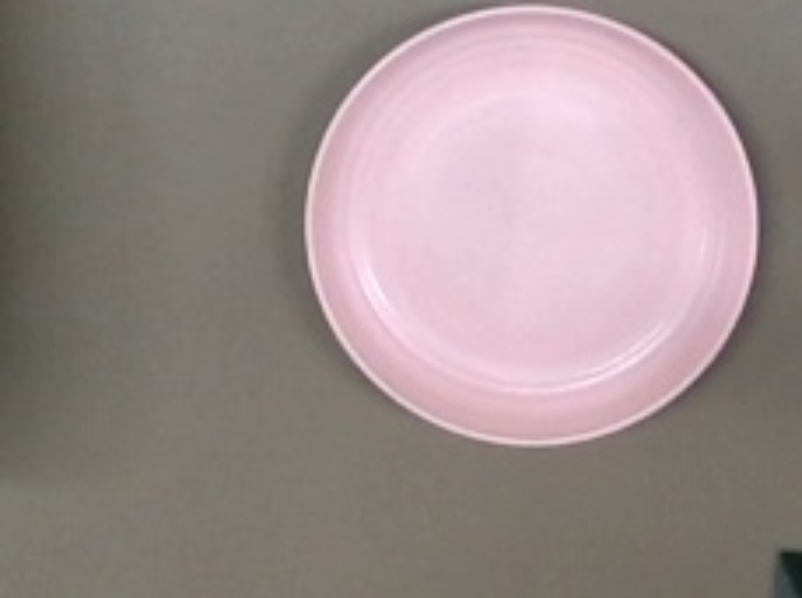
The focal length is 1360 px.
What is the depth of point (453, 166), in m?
0.62
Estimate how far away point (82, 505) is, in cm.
65.3
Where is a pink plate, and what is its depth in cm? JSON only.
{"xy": [530, 225], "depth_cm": 61.8}
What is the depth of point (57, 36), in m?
0.62
